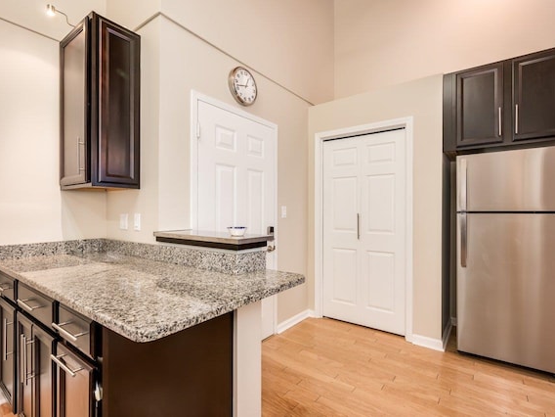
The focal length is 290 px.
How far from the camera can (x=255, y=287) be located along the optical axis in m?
1.26

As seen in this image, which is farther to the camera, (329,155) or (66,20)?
(329,155)

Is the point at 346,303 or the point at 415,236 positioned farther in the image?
the point at 346,303

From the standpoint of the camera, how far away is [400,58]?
3.51 m

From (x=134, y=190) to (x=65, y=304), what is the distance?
115 centimetres

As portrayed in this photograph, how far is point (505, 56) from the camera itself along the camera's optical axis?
2900 mm

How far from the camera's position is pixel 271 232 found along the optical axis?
2.85 meters

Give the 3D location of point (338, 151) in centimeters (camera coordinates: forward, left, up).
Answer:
(329, -69, 65)

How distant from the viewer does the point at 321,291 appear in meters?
3.42

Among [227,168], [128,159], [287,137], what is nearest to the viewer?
[128,159]

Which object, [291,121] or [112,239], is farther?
[291,121]

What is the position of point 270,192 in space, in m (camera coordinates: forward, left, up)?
(2.88, 0.07, 0.16)

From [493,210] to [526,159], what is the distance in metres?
0.44

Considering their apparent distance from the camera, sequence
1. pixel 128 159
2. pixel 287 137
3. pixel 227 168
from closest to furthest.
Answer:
1. pixel 128 159
2. pixel 227 168
3. pixel 287 137

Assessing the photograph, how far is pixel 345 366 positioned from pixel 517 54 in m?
3.40

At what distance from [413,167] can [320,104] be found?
1.44 meters

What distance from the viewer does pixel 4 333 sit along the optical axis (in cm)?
187

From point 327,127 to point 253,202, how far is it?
1318 mm

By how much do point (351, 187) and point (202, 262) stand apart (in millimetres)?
2042

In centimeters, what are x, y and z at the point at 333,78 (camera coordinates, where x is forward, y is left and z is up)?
(403, -78, 179)

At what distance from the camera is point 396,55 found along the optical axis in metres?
3.53

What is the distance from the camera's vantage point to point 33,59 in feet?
6.72

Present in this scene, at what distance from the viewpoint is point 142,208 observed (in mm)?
2099
